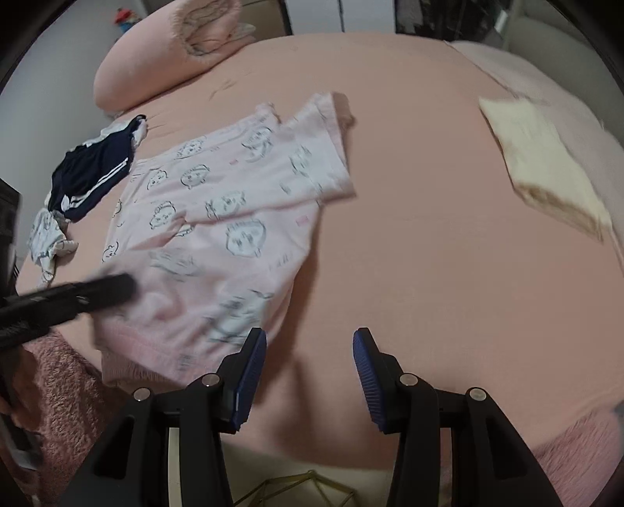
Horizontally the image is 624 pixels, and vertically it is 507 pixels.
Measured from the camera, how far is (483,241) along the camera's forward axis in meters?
0.160

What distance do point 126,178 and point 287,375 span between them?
0.402 m

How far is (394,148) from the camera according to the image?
0.219m

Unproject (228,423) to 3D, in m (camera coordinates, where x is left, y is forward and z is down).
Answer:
(0.027, 0.063, 0.051)

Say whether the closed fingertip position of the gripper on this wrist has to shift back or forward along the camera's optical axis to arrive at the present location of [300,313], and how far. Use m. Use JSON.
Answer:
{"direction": "forward", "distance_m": 0.031}

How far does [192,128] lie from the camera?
320 millimetres

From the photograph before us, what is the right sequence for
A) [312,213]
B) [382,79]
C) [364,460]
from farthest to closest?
[382,79] > [312,213] > [364,460]

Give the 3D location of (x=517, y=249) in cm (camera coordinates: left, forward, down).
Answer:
(-17.8, 15.2, -1.5)

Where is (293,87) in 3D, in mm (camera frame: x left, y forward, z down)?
(31, 328, -305)

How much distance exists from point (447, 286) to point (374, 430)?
109 mm

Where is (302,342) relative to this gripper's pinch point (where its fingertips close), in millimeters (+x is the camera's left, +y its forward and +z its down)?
(7, 23, 13)

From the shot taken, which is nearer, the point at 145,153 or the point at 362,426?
the point at 362,426

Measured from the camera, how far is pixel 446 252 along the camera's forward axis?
0.532 ft

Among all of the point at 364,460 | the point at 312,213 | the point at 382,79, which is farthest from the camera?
the point at 382,79

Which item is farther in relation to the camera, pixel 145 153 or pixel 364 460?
pixel 145 153

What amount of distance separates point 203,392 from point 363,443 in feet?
0.352

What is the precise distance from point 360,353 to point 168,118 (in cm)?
56.9

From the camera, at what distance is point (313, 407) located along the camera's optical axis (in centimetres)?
13.2

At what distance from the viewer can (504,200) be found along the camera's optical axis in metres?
0.173

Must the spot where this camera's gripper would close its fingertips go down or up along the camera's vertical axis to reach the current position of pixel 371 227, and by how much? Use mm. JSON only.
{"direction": "up", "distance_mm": 66}

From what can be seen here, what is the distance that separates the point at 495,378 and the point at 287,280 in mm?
166

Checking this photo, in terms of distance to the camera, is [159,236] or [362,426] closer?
[362,426]

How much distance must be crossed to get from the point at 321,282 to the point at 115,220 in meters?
0.303

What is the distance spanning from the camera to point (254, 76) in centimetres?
40.0

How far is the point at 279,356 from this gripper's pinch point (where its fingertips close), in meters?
0.038

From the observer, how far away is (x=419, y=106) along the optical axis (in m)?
0.257

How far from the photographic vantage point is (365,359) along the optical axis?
0.307 ft
